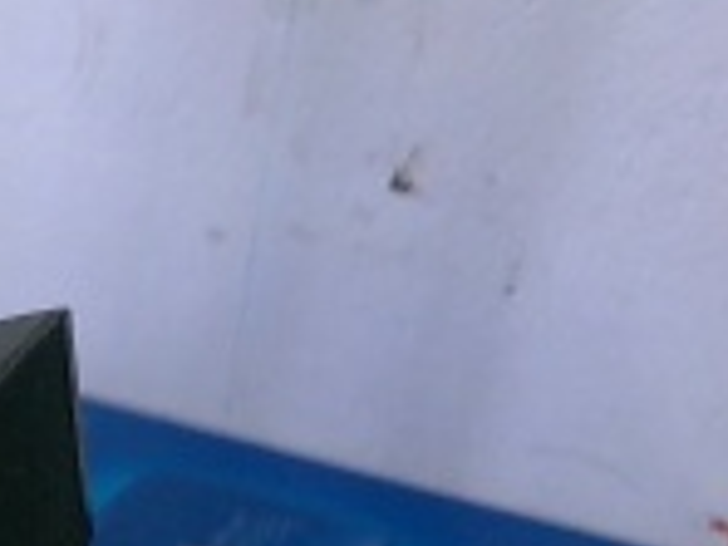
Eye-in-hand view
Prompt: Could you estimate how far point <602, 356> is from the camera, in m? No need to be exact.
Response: About 0.30 m.

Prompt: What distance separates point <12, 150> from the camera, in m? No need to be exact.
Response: About 0.33 m.

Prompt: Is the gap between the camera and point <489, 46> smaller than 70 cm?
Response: Yes.

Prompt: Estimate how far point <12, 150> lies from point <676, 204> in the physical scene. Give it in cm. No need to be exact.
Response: About 20 cm.

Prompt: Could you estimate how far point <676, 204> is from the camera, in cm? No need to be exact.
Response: About 29 cm.

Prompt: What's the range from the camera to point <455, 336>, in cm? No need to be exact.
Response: About 31 cm.

